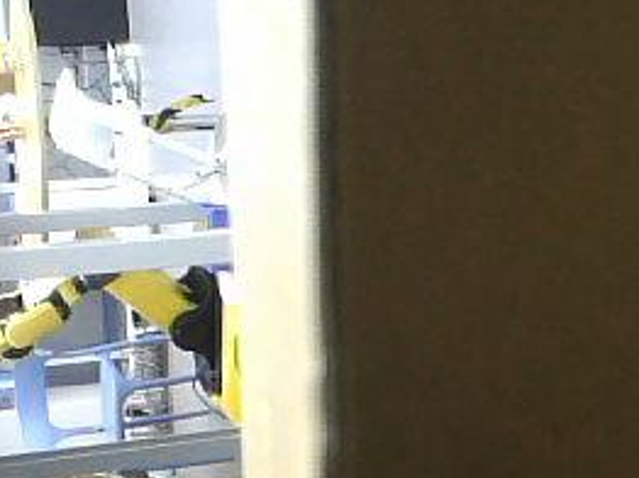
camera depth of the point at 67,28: 4.969 m
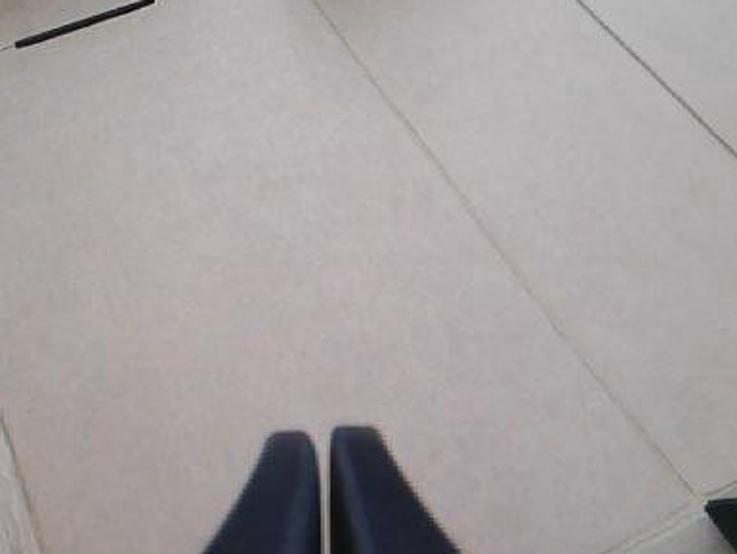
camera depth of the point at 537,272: 0.324 m
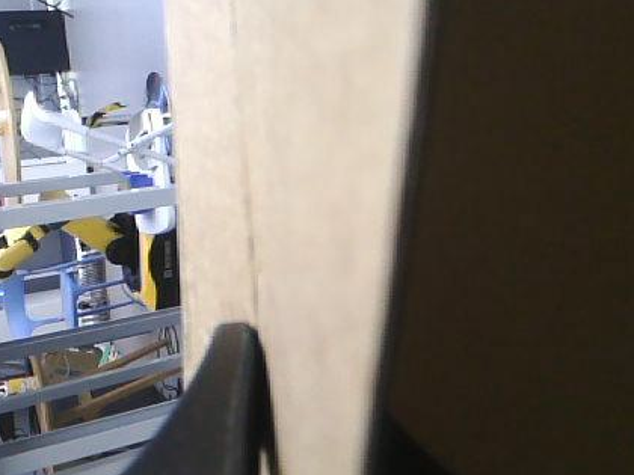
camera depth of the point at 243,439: 0.084 m
